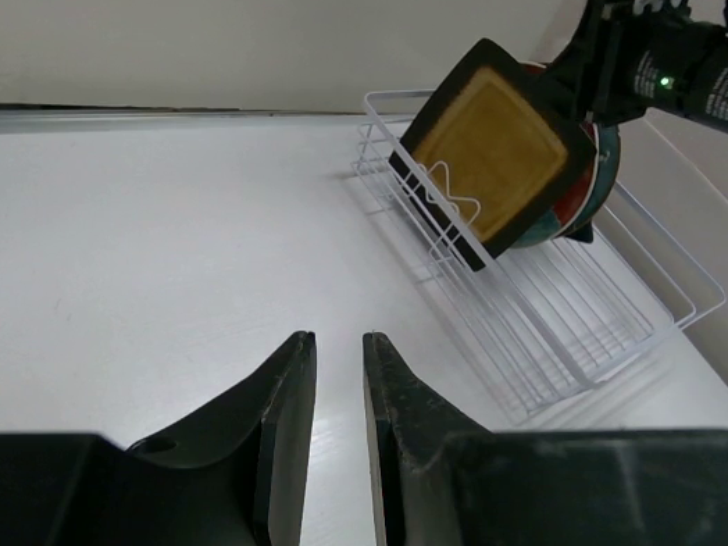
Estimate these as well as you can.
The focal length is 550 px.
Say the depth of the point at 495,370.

23.5 inches

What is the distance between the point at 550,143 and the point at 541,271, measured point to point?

8.6 inches

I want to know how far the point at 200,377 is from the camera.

18.3 inches

